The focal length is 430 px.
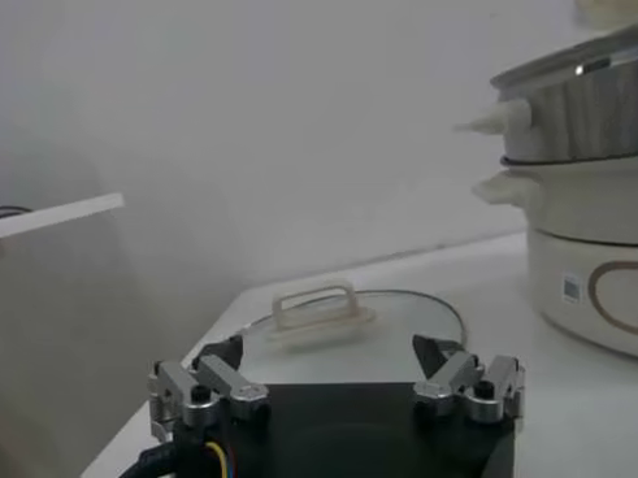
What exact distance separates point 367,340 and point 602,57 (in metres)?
0.309

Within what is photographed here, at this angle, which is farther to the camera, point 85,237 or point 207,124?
point 85,237

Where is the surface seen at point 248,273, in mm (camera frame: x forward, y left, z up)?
(773, 128, -62)

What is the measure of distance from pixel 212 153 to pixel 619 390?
64.0 centimetres

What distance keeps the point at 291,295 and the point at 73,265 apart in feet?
1.536

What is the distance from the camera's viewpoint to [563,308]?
1.132 feet

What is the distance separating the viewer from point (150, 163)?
0.754 m

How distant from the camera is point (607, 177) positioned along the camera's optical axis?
0.281m

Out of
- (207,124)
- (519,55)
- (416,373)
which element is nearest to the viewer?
(416,373)

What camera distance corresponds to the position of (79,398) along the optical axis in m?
0.898

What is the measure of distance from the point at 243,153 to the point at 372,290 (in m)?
0.327

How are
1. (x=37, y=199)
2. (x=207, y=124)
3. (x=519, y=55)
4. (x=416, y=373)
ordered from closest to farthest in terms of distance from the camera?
1. (x=416, y=373)
2. (x=519, y=55)
3. (x=207, y=124)
4. (x=37, y=199)

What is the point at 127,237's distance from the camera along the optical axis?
0.793 meters

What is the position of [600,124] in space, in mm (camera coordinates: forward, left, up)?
(275, -179, 73)

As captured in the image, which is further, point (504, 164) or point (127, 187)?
point (127, 187)

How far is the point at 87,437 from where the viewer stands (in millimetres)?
920

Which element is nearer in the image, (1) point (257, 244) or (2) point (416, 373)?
(2) point (416, 373)

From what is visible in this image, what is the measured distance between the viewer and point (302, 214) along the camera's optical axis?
73.4 centimetres

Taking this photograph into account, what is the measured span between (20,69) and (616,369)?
96.1 cm

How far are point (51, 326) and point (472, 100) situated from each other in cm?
90.9

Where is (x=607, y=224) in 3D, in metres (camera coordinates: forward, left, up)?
(0.291, -0.194, 0.010)

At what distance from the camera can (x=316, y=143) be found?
2.311ft

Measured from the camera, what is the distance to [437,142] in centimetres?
67.7
